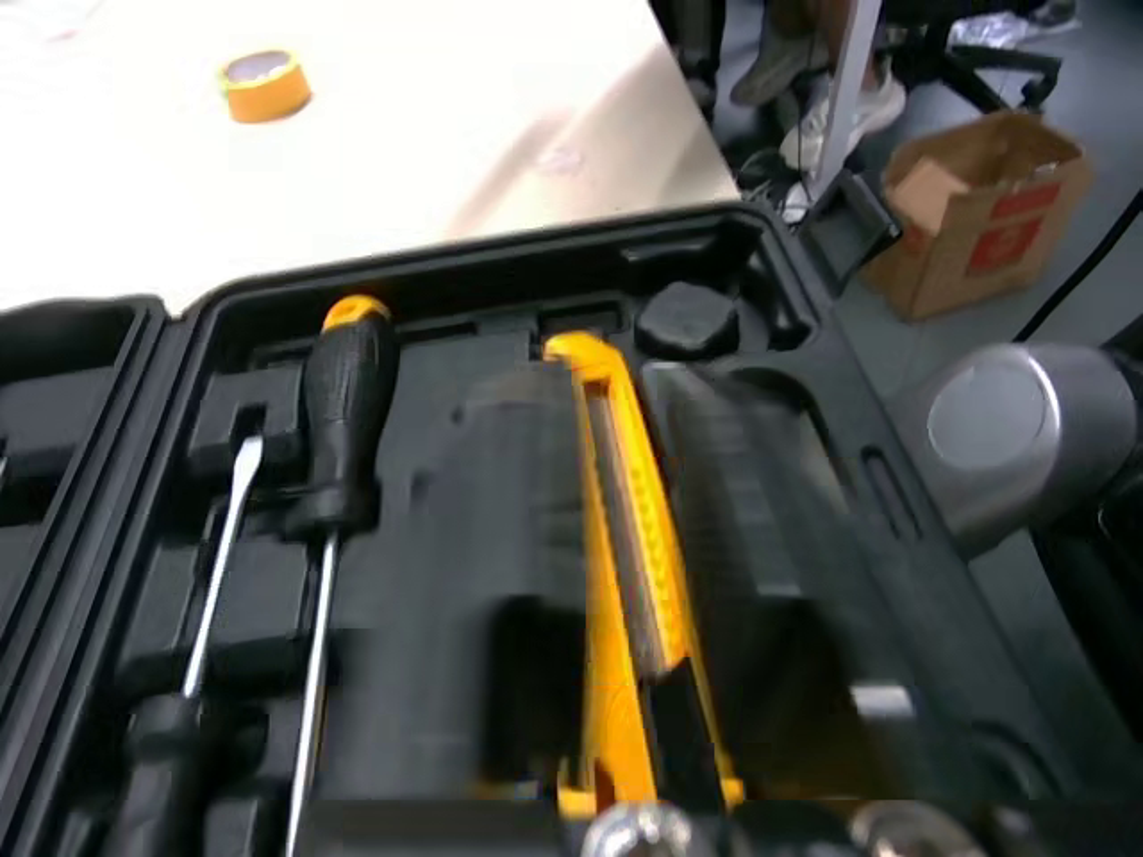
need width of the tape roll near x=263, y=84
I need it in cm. 4.7 centimeters
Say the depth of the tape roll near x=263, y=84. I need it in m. 0.405 meters
